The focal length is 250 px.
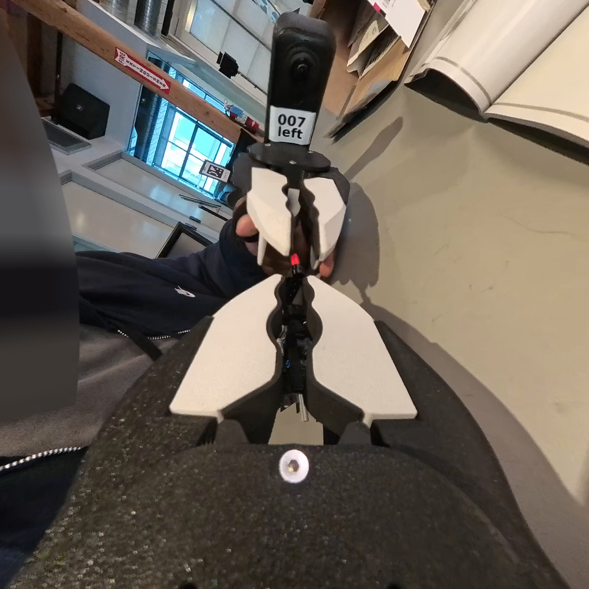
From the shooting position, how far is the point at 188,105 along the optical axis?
2.41 metres

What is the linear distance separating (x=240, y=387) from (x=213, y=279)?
0.35 m

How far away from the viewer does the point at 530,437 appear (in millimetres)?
83

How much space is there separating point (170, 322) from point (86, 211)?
3.03 meters

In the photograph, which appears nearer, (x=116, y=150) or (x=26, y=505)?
(x=26, y=505)

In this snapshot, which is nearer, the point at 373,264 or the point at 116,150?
the point at 373,264

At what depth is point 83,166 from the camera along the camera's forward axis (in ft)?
9.33

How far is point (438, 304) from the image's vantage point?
13.0cm

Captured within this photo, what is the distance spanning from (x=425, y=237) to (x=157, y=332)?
1.088 feet

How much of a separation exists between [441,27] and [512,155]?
21.4cm

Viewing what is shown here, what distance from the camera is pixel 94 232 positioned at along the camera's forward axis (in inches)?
92.91

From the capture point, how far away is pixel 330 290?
113 millimetres

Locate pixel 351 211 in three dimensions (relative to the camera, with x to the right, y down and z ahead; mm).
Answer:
(58, -84, 250)

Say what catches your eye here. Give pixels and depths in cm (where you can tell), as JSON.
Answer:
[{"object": "dark navy sleeve", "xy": [159, 286], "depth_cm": 35.5}, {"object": "short metal pin", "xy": [302, 408]}]

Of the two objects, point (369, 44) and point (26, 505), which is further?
point (369, 44)

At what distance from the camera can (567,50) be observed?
4.26 inches

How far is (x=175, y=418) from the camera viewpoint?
0.06m

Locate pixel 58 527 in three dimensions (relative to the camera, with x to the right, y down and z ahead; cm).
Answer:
(-4.2, 4.2, 4.4)
